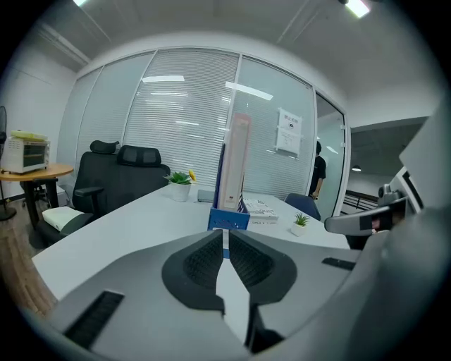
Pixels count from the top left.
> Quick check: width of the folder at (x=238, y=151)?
In reality, the folder at (x=238, y=151) is 1.7 in wide.
